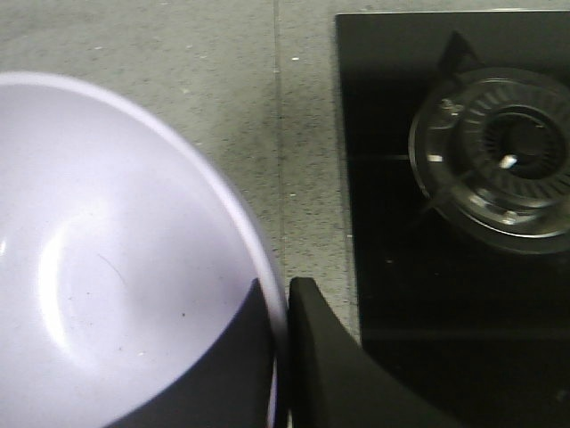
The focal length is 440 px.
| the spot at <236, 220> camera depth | 10.9 centimetres |
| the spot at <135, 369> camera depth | 14.5 centimetres |
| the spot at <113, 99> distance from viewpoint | 12.4 centimetres |
